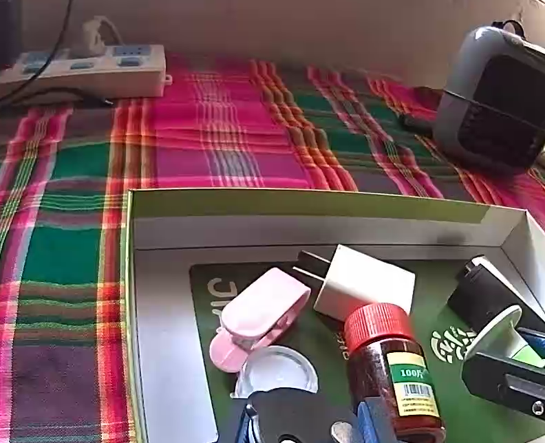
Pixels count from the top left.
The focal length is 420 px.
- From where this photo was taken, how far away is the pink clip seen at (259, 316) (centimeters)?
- approx. 14.7 cm
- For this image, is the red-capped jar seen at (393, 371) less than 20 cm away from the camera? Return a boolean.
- true
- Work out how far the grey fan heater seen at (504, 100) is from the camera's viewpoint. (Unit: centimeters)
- approx. 32.0 cm
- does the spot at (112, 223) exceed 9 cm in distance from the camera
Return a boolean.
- true
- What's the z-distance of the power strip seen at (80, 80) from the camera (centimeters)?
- approx. 30.2 cm
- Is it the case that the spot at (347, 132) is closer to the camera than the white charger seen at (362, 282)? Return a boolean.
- false
